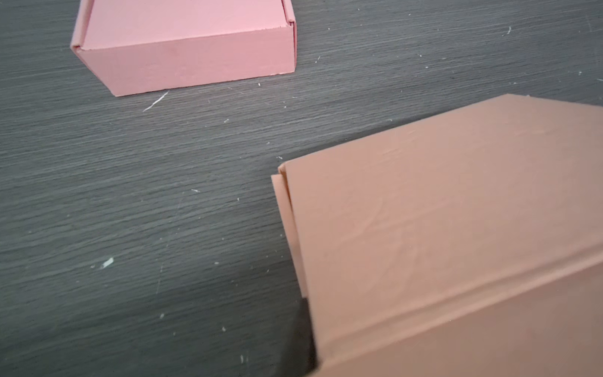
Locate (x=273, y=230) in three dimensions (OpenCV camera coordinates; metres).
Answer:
(-0.017, 0.025, 0.165)

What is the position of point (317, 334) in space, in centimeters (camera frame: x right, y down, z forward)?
(0.4, 3.3, 6.3)

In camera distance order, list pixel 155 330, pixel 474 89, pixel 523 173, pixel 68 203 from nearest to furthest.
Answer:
pixel 523 173, pixel 155 330, pixel 68 203, pixel 474 89

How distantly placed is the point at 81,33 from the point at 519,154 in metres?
0.267

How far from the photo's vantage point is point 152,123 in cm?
19.7

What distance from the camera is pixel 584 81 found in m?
0.209

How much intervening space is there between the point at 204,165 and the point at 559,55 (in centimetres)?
33.9

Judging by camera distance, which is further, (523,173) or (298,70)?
(298,70)

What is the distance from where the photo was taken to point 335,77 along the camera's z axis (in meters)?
0.214

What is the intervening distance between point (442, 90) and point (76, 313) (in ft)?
0.956

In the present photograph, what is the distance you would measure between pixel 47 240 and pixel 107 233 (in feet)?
0.116

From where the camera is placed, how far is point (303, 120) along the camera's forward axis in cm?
19.7

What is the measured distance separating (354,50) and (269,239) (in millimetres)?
178

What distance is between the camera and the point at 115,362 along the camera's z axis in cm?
14.1

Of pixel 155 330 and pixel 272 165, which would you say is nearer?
pixel 155 330

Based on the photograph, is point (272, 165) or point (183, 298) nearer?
point (183, 298)

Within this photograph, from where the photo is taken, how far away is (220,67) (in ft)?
0.651

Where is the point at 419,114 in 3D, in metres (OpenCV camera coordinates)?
(0.097, -0.057, 0.198)

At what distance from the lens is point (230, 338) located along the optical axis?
144 mm

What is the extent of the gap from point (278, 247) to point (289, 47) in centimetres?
14.4

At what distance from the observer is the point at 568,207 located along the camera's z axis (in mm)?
74

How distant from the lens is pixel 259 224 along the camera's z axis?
167 millimetres

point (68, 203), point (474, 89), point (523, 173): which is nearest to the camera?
point (523, 173)
